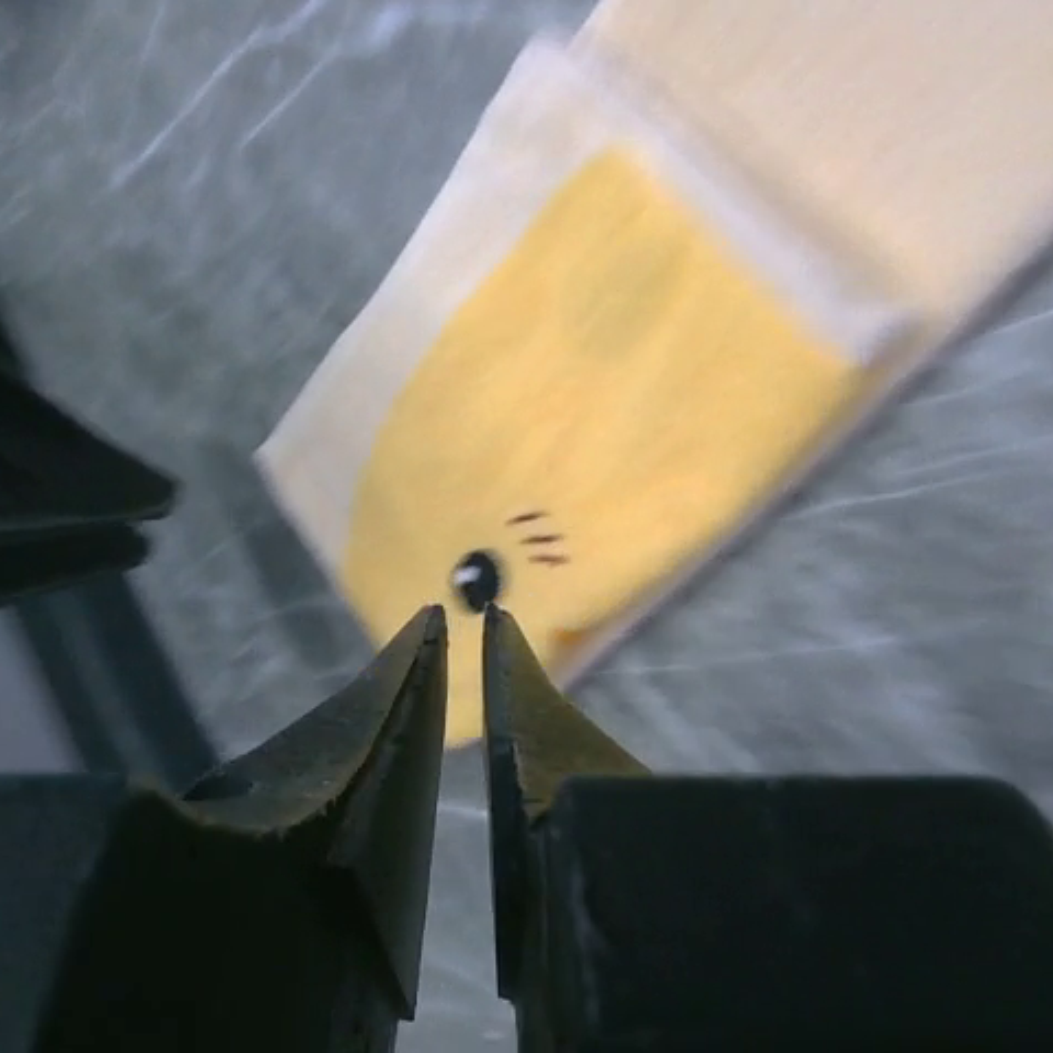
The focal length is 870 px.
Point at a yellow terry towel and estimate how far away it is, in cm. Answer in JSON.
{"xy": [604, 349], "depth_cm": 22.0}
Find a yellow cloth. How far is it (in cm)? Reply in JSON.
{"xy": [624, 393], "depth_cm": 21.7}
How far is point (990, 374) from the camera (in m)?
0.185
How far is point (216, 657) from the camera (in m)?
0.380
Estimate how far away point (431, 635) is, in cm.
13.5
